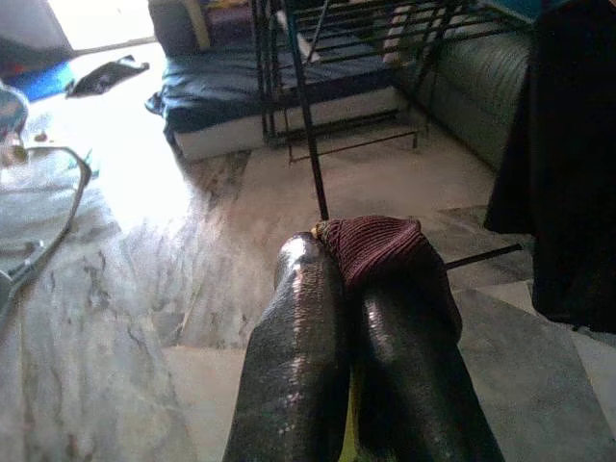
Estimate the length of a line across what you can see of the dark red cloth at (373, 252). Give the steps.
Actual size ≈ 2.8 cm
Opposite edges: (315, 228), (447, 283)
Size in pixels = sqrt((447 - 315)^2 + (283 - 228)^2) = 143 px
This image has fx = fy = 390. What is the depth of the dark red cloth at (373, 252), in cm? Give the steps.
Depth = focal length * actual size / size in pixels = 390 * 2.8 / 143 = 7.6 cm
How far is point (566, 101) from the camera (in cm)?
40.0
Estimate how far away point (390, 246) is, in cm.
6.9
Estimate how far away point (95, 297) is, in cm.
96.6
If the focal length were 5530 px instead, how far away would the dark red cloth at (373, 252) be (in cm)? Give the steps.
Depth = focal length * actual size / size in pixels = 5530 * 2.8 / 143 = 108.3 cm
